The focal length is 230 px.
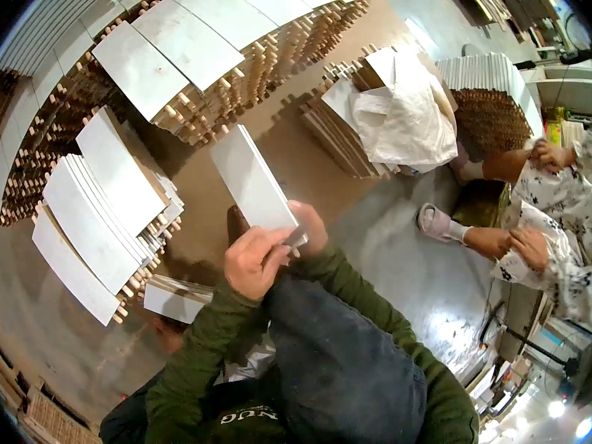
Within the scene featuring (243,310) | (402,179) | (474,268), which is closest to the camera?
(243,310)

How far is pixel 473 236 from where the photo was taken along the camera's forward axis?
1.734 feet

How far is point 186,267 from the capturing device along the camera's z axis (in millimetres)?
458

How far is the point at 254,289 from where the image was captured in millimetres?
268

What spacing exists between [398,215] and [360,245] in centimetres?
17.5

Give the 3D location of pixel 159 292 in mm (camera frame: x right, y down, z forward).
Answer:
(-277, 140, 385)

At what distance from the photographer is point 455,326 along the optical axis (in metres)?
1.040

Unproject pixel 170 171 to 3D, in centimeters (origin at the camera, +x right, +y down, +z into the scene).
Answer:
(-26.3, -10.7, 41.6)

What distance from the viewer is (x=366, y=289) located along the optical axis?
32.6cm

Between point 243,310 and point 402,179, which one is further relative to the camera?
point 402,179

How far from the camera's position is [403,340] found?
27.1cm

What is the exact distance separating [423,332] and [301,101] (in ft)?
3.814

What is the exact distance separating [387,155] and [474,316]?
1.538 m

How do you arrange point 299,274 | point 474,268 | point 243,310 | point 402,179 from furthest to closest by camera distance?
point 474,268
point 402,179
point 299,274
point 243,310

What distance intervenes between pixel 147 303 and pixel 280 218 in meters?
0.339

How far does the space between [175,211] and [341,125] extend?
326 millimetres

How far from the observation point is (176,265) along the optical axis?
45.2 cm

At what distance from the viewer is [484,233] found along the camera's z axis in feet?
1.635

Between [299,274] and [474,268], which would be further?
[474,268]

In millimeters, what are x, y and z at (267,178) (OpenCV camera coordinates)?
(-37, -56, 290)

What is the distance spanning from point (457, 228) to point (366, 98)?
0.698 meters

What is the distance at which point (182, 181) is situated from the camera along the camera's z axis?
426 mm
